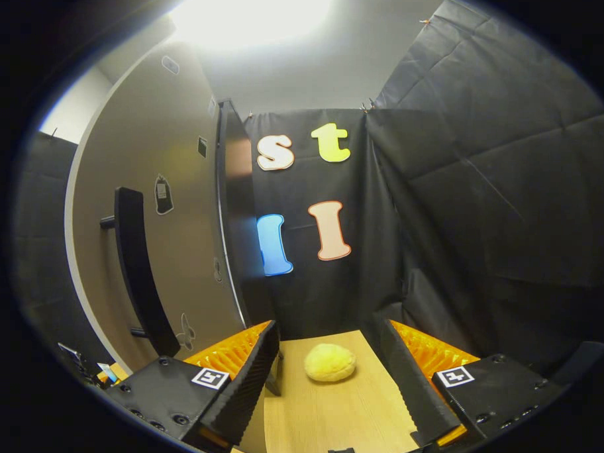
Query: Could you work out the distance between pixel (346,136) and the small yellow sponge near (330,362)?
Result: Estimated: 117.8 cm.
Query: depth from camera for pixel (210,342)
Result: The camera is 23.2 cm from pixel (210,342).
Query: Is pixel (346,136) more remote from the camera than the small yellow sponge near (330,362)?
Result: yes
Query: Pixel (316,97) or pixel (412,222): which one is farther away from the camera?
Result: Pixel (316,97) is farther.
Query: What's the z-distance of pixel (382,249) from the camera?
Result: Estimated at 94.5 cm.
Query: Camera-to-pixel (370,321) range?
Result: 91.4 cm.
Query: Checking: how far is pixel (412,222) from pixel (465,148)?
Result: About 44.0 cm apart.
